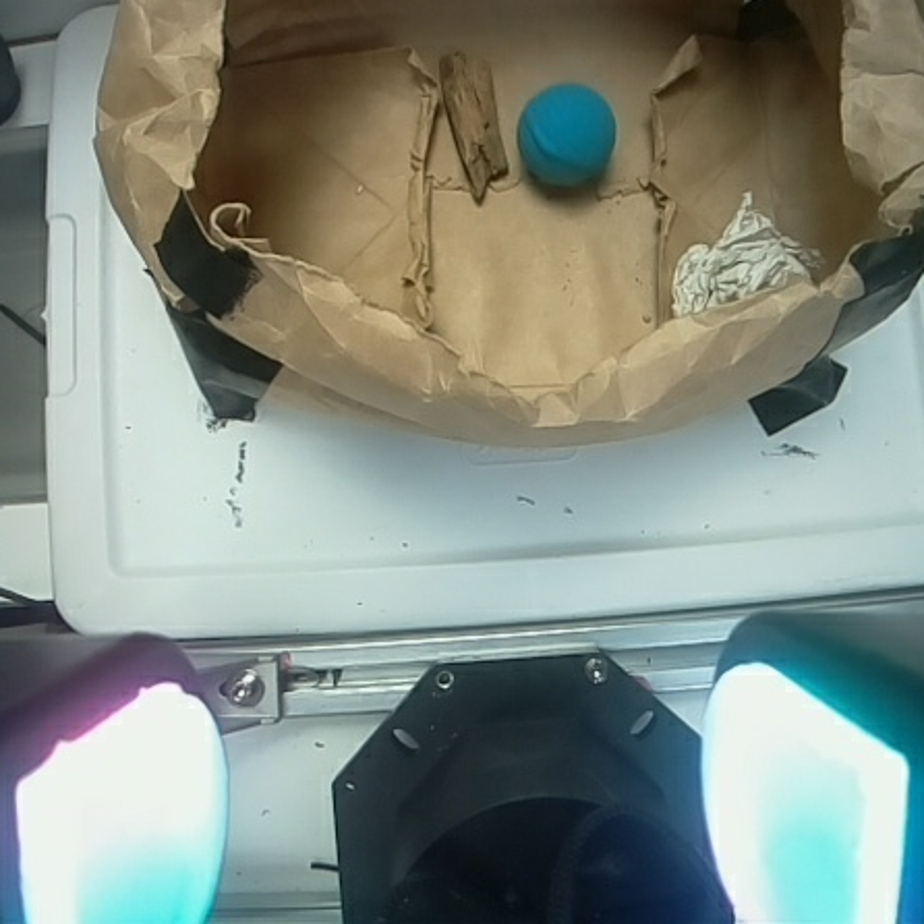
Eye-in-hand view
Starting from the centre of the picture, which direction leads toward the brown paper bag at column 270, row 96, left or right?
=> left
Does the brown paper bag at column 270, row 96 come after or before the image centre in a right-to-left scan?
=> after
